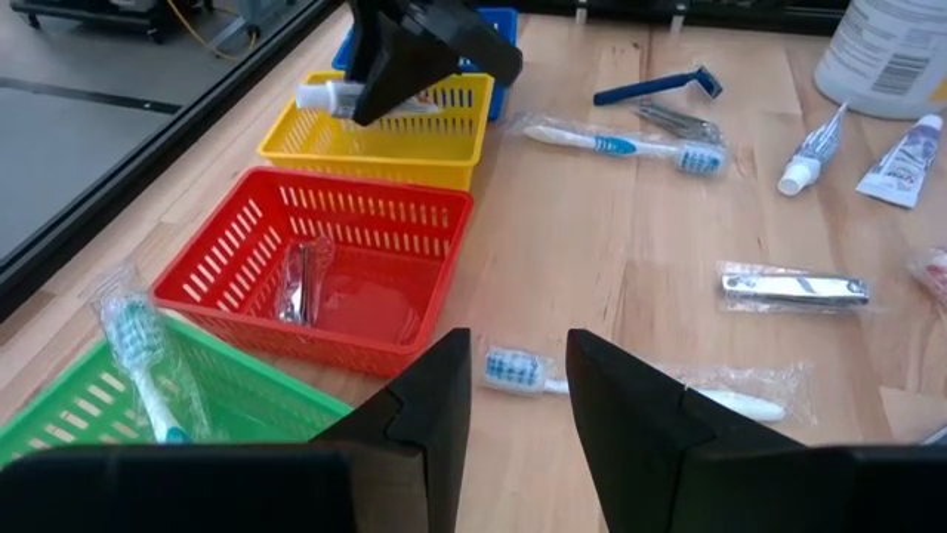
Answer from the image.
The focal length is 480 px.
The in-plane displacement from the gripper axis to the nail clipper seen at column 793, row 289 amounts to 18.3 centimeters right and 5.4 centimeters down.
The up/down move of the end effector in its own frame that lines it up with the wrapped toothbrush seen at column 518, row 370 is 8.3 centimeters down.
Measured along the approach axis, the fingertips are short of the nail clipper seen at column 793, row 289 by 17.4 centimeters.
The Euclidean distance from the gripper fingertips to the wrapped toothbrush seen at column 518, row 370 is 15.3 centimeters.
